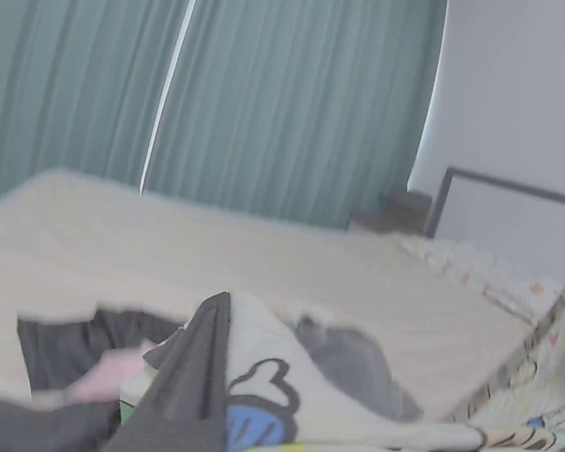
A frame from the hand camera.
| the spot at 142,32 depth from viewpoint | 107.3 cm |
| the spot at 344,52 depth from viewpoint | 149.9 cm |
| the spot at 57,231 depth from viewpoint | 61.3 cm |
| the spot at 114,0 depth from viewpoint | 96.5 cm |
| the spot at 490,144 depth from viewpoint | 149.6 cm |
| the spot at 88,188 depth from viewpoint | 94.5 cm |
